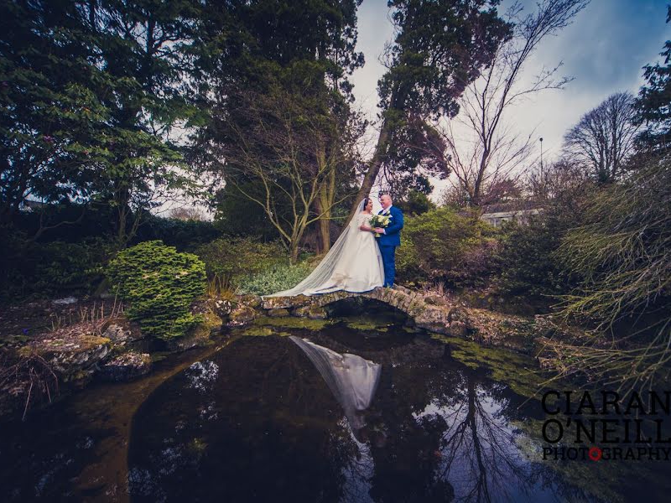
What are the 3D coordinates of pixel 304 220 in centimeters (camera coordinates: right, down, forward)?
(-116, -118, 1013)

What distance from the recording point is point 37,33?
6.05 m

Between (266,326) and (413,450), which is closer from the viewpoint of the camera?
(413,450)

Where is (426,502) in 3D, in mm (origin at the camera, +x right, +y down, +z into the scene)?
(695, 1905, 1955)

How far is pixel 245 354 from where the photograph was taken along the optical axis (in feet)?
15.3

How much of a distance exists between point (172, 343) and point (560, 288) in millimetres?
7345

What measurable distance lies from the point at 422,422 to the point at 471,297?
16.2ft

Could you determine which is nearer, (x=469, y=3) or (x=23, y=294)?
(x=23, y=294)

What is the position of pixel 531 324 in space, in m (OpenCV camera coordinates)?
(3.72, 1.39, 4.81)

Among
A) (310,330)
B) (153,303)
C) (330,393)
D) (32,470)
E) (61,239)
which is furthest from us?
(61,239)

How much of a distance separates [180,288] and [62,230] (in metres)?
6.35

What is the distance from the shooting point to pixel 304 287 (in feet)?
23.3

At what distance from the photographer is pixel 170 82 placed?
30.0ft

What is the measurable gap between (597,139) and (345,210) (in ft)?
72.2

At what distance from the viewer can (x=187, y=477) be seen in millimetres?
2190

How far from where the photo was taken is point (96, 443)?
2.61 meters

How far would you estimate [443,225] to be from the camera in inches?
305

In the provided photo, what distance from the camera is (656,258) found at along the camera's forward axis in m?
3.13

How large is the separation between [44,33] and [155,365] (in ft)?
24.8

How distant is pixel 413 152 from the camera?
507 inches

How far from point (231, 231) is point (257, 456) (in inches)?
430

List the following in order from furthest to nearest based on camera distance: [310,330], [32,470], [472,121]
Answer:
[472,121], [310,330], [32,470]

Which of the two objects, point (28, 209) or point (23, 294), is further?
point (28, 209)
